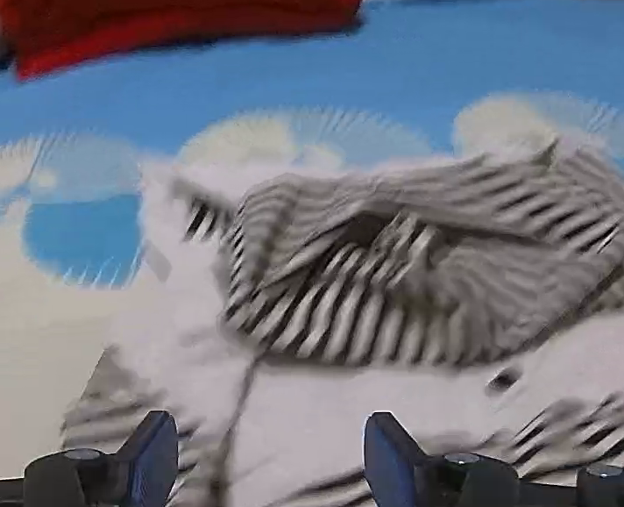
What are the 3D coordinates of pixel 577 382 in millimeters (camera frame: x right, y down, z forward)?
(170, 81, 387)

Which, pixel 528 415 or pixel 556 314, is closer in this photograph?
pixel 528 415

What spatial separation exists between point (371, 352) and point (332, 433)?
7.6cm

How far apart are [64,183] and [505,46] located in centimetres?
68.5

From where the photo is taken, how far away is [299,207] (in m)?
0.526

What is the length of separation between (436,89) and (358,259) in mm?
440

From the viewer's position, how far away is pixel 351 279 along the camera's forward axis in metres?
0.453

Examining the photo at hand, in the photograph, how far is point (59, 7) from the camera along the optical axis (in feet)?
2.961

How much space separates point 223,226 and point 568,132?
43.3 cm

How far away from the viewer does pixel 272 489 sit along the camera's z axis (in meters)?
0.339

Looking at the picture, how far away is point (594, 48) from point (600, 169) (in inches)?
17.78

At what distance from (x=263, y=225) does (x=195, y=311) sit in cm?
8.6

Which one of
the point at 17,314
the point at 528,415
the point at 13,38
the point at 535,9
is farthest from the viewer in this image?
the point at 535,9

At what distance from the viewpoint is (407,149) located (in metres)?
0.693

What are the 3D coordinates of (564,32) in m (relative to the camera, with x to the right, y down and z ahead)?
(0.437, -0.379, 1.017)

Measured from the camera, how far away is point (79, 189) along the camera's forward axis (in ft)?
2.132

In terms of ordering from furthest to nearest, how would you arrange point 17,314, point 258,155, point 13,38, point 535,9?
point 535,9, point 13,38, point 258,155, point 17,314

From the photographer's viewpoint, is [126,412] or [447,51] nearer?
[126,412]

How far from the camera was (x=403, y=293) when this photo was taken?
442mm

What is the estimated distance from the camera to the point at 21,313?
1.620 feet

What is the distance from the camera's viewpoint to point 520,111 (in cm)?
76.1

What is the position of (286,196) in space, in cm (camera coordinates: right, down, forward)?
(-2.1, -4.7, 53.6)

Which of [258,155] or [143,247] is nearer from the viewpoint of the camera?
[143,247]
